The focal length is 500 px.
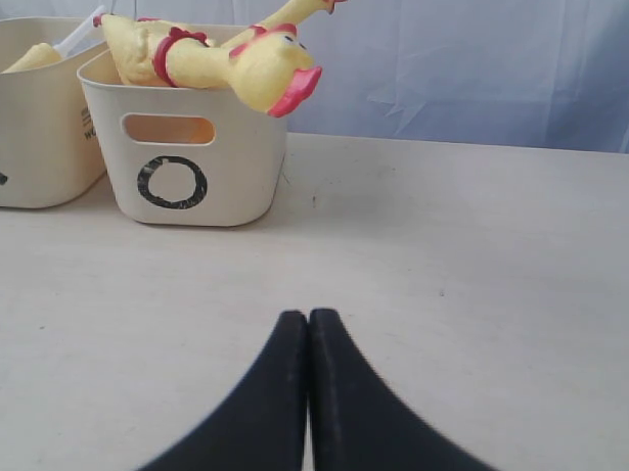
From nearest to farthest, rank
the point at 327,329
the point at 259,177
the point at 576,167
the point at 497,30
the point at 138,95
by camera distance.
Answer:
the point at 327,329 < the point at 138,95 < the point at 259,177 < the point at 576,167 < the point at 497,30

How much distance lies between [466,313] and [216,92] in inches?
10.44

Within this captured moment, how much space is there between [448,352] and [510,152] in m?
0.376

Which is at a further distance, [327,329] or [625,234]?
[625,234]

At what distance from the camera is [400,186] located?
0.572 metres

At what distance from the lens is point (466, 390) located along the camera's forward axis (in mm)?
342

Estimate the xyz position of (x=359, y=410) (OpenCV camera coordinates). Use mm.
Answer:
(7, 26, 76)

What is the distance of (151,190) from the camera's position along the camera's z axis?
1.525 feet

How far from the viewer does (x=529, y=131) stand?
770 millimetres

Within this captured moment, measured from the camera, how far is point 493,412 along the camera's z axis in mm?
329

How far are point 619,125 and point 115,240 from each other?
27.85 inches

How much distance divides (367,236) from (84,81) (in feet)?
0.929

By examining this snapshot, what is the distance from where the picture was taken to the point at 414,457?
0.063 metres

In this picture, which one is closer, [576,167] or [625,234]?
[625,234]

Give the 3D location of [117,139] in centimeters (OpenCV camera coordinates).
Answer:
(-17.1, -8.3, 43.4)

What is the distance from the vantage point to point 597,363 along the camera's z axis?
1.196 ft

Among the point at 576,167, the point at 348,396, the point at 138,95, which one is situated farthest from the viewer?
the point at 576,167

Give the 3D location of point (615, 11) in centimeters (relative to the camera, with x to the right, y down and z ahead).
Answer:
(39.5, -29.4, 65.8)

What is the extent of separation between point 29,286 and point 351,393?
415mm

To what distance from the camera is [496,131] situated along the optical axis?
778mm

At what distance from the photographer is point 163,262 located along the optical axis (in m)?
0.450

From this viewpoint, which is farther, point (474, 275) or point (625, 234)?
point (625, 234)

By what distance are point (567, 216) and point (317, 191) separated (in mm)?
260
